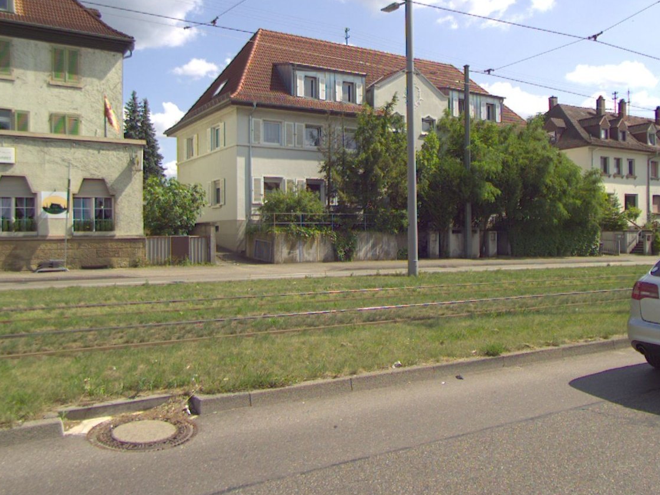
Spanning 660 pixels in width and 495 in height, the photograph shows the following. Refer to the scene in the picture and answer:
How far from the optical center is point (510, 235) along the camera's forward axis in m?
36.0

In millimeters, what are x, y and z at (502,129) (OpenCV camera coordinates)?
(10651, -7019, 36060)

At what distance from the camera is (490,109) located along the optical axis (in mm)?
42344

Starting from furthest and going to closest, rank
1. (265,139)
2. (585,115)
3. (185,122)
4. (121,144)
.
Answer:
(585,115)
(185,122)
(265,139)
(121,144)

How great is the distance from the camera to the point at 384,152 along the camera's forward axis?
30.1 meters

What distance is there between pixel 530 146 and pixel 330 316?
2871 centimetres

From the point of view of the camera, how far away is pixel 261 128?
106 ft

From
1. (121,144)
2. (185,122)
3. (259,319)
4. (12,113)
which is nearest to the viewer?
(259,319)

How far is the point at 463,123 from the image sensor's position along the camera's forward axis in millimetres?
33417

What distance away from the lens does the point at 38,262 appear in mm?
21388

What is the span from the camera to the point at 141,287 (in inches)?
504

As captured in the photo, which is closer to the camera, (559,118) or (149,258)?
(149,258)

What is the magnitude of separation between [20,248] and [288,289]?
548 inches

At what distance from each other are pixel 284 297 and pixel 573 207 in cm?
3042

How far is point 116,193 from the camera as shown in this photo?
2352 cm

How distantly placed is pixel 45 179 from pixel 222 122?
12161mm

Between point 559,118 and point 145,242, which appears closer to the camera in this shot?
point 145,242

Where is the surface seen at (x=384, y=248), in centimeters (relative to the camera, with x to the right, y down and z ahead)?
(291, 3, 3104)

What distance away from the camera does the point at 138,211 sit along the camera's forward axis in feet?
78.9

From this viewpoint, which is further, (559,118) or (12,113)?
(559,118)

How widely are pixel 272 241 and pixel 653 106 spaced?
5097 cm

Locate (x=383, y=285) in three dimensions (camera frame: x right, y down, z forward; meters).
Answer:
(1.28, 0.87, 14.06)

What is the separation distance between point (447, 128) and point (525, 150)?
5.10m
